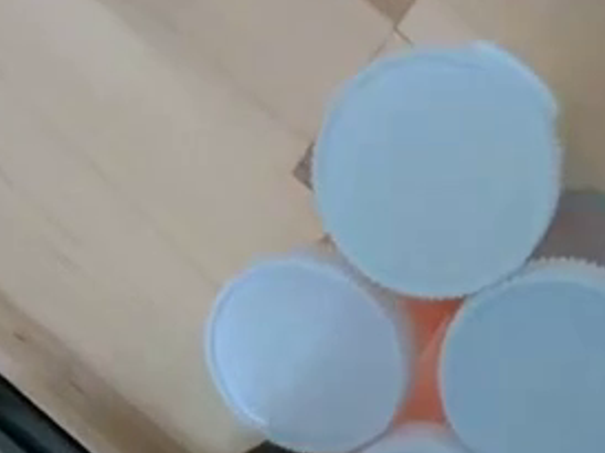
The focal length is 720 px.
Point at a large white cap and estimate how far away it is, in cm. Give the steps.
Pixel: (308, 328)
Edge pixels: (224, 291), (394, 415)
Size in pixels = √((394 − 224)² + (415 − 291)²) = 210 px
True size ≈ 2.6 cm
Distance = focal length × true size ÷ size in pixels = 720 × 2.6 ÷ 210 = 8.9 cm
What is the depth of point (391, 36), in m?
0.14
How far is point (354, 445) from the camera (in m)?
0.09
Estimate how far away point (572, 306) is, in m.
0.08
